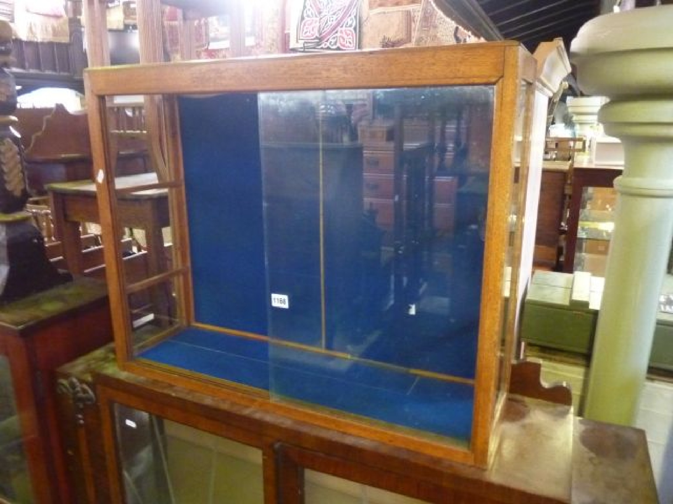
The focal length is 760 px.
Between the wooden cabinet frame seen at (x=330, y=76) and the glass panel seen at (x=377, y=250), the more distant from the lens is the glass panel.
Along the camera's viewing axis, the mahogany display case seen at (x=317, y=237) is 1.67 m out.
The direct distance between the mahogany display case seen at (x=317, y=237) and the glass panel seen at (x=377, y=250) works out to 0.14 m.
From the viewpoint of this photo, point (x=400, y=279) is 1.63 m away.
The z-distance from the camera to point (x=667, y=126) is 1.38 m.
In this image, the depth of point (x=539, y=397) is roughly 1.56 m.
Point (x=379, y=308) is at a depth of 1.69 m.
